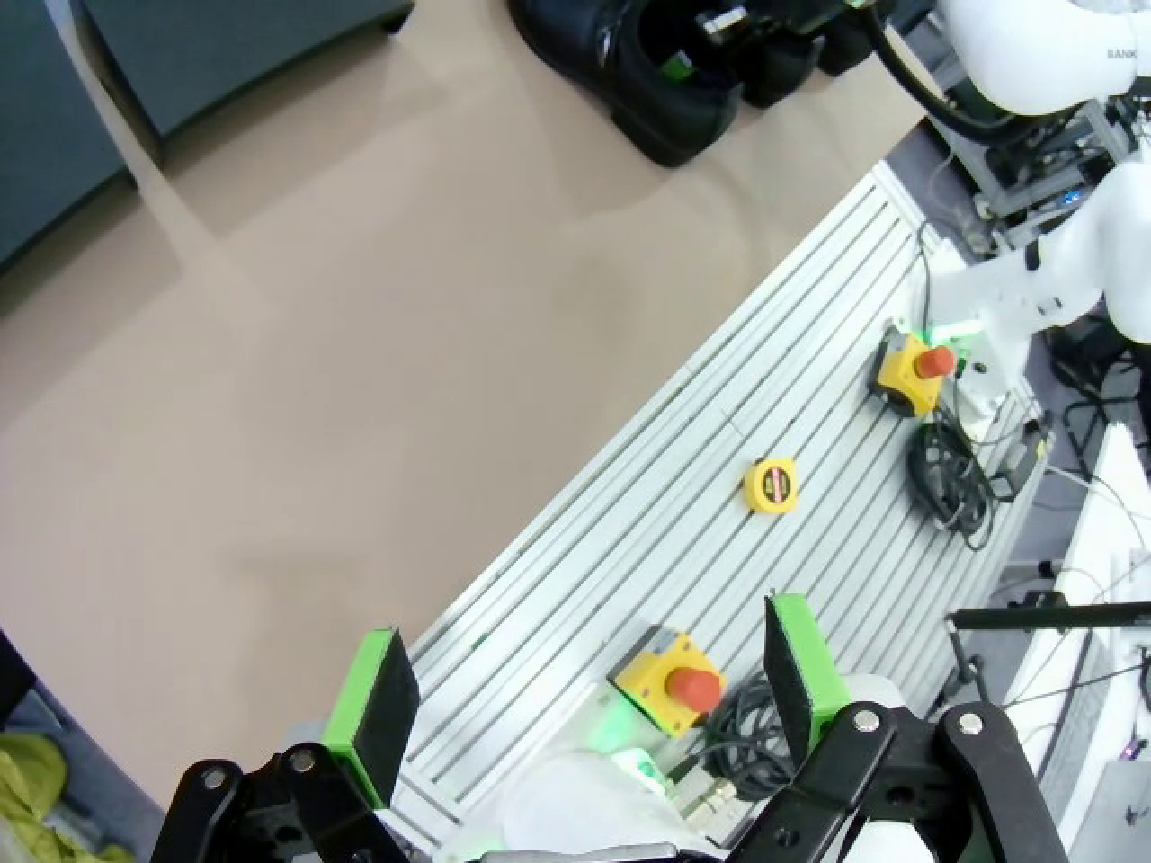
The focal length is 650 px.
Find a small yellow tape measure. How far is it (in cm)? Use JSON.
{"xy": [768, 484], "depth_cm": 66.9}
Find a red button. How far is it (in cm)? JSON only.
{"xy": [693, 687], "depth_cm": 52.2}
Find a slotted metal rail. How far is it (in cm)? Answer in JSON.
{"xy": [650, 540], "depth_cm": 63.5}
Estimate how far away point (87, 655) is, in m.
0.32
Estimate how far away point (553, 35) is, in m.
0.48
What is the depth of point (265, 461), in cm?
38.8
